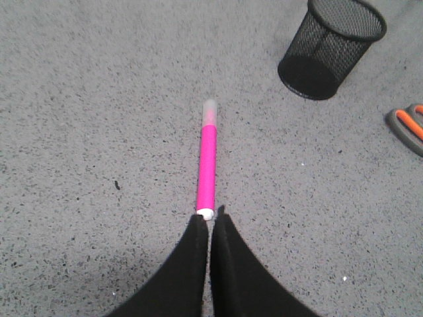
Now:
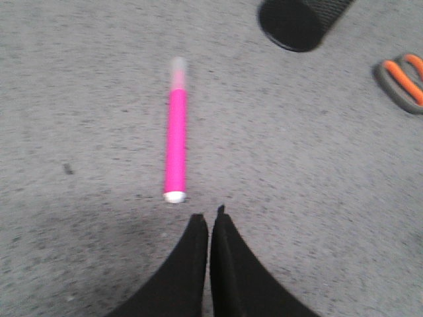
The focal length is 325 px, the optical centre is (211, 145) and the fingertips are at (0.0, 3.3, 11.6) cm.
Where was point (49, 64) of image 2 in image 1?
[106, 102]
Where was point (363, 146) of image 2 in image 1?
[378, 184]
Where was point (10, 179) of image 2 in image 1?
[70, 190]
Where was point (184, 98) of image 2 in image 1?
[214, 132]
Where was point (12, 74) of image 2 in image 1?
[76, 108]
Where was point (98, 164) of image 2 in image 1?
[141, 183]
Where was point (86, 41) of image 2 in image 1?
[135, 85]
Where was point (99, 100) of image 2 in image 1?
[144, 131]
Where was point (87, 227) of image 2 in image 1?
[131, 234]
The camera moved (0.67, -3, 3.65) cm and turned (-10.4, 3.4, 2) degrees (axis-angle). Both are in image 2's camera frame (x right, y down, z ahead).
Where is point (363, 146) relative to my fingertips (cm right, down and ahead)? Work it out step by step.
Same point in image 1: (378, 184)
Lens distortion: small
Without the rotation = (378, 184) rotated by (10.4, -3.4, -2) degrees = (354, 119)
Parallax in y = 119 − 146 = -27 px
Pixels from centre = 119 − 145 = -26 px
Depth = (focal length × move down − pixels from centre × move ahead) ÷ parallax = (325 × (-3) − (-26) × 3.65) ÷ (-27) = (-975 − (-94.9)) ÷ (-27) = -880.1 ÷ (-27) = 32.6 cm
Right of the camera ≈ 15.0 cm
Down from the camera ≈ 0.2 cm
Offset = (right, down, depth) − fingertips = (15.0, 0.2, 32.6) − (0.0, 3.3, 11.6) = (15.0, -3.1, 21.0) cm
Between the fingers? no
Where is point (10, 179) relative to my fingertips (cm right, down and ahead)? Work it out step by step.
Same point in image 1: (70, 190)
Lens distortion: small
Without the rotation = (70, 190) rotated by (10.4, -3.4, -2) degrees = (49, 136)
Parallax in y = 136 − 179 = -43 px
Pixels from centre = 136 − 145 = -9 px
Depth = (focal length × move down − pixels from centre × move ahead) ÷ parallax = (325 × (-3) − (-9) × 3.65) ÷ (-43) = (-975 − (-32.85)) ÷ (-43) = -942.15 ÷ (-43) = 21.9 cm
Right of the camera = (x − centre x) × depth ÷ focal length = (10 − 211) × 21.9 ÷ 325 = -13.5 cm
Down from the camera = (y − centre y) × depth ÷ focal length = (179 − 145) × 21.9 ÷ 325 = 2.3 cm
Offset = (right, down, depth) − fingertips = (-13.5, 2.3, 21.9) − (0.0, 3.3, 11.6) = (-13.5, -1.0, 10.3) cm
Between the fingers? no
